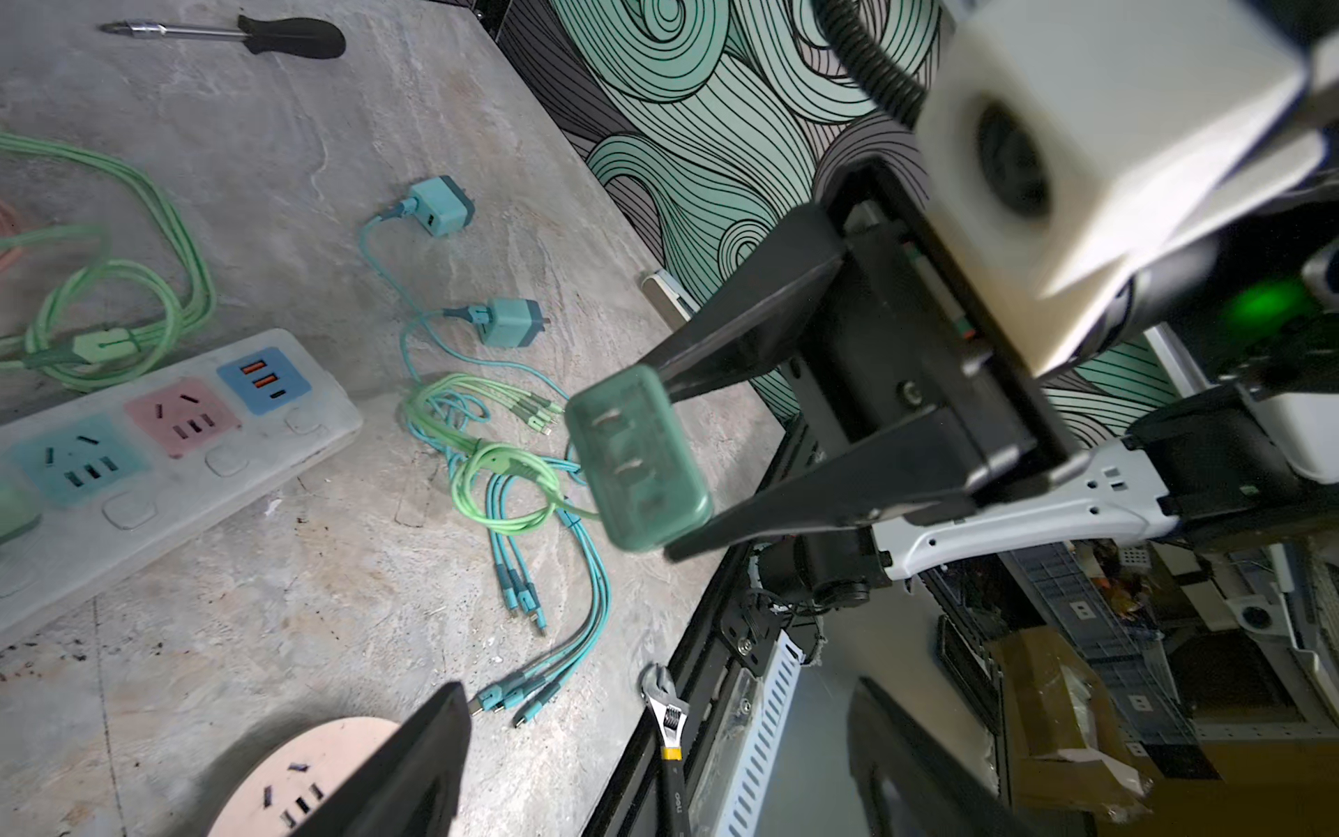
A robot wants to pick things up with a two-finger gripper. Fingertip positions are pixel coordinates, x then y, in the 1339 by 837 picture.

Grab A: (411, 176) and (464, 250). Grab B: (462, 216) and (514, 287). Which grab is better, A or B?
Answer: A

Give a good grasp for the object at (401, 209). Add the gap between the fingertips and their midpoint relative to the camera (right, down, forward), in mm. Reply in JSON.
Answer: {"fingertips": [[395, 192], [442, 246]], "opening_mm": 59, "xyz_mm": [-223, -183, 436]}

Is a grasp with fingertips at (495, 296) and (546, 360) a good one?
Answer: Yes

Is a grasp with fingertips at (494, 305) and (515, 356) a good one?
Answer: Yes

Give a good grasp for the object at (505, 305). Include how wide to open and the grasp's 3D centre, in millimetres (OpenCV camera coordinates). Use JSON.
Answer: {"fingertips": [[442, 319], [538, 338]], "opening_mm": 89, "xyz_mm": [-152, -86, 431]}

